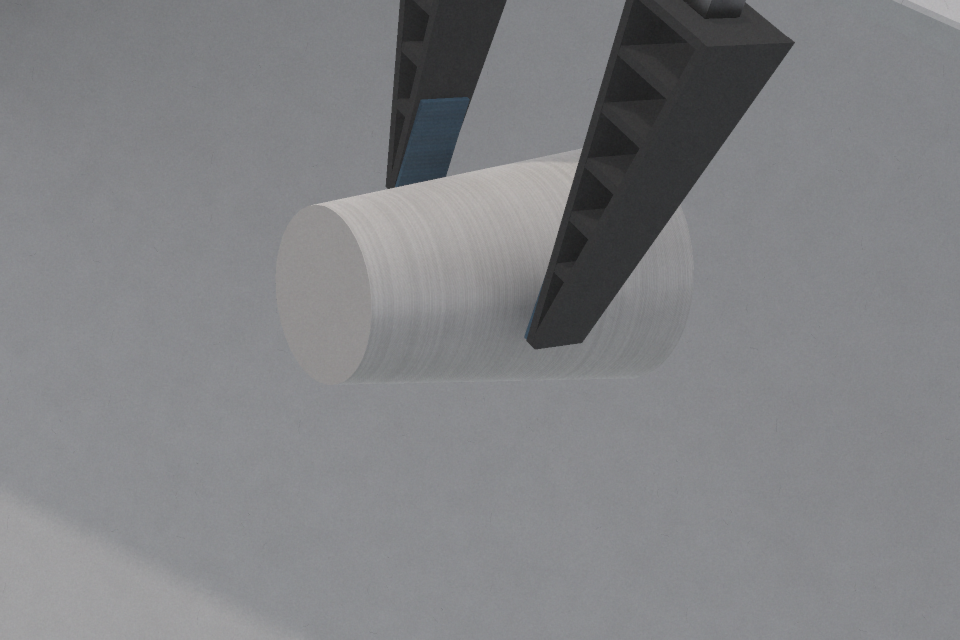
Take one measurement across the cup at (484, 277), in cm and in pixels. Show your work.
Actual span ~ 5.9 cm
Edge pixels: (482, 169), (487, 380)
Apparent span = sqrt((487 - 482)**2 + (380 - 169)**2) = 211 px
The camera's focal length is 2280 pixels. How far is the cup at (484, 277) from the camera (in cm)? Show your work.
Distance from the camera = focal length * actual span / apparent span = 2280 * 5.9 / 211 = 63.8 cm
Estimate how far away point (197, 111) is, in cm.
189.7
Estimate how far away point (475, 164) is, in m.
1.88
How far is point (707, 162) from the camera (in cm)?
58.1
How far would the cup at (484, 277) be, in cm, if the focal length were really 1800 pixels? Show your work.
Distance from the camera = focal length * actual span / apparent span = 1800 * 5.9 / 211 = 50.3 cm
